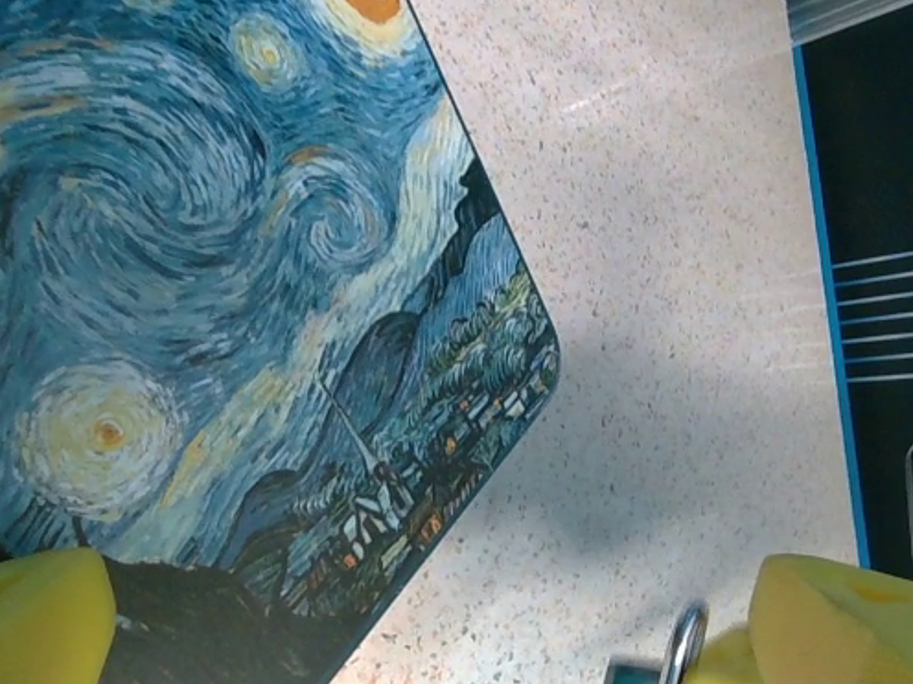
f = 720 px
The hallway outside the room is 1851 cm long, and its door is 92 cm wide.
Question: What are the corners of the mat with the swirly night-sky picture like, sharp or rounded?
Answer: The corner that's in view is rounded.

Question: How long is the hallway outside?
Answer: The hallway is 1851 cm long.

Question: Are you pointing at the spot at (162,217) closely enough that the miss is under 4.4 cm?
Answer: No.

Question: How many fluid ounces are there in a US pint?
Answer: There are 16 US fluid ounces in a US pint.

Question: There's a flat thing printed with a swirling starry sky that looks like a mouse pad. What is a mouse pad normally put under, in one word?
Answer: Mouse

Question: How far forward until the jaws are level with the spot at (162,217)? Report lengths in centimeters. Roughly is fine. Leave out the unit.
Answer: 4

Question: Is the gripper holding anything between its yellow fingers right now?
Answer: No, the yellow fingers are wide apart and nothing is held between them.

